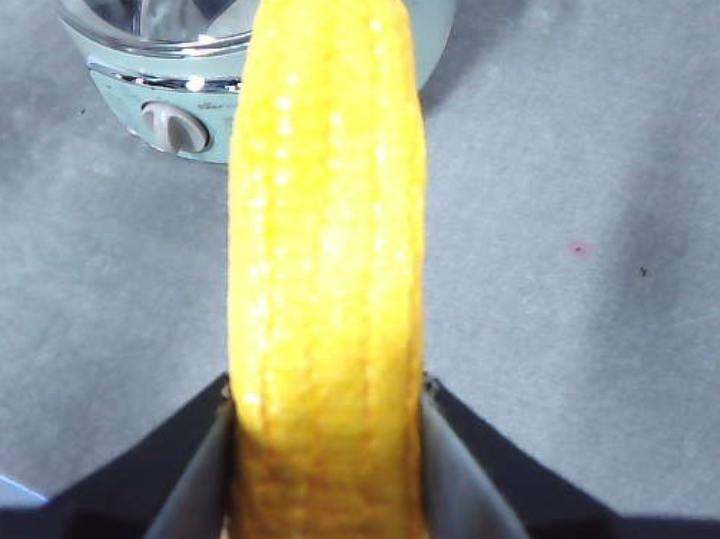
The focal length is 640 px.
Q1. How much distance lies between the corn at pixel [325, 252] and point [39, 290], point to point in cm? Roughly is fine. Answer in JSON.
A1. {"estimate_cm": 39}

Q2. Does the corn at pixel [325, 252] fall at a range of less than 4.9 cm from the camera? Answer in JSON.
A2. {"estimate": false}

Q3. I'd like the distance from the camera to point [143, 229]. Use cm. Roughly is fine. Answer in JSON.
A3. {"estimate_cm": 44}

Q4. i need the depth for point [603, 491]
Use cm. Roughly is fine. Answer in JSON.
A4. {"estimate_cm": 34}

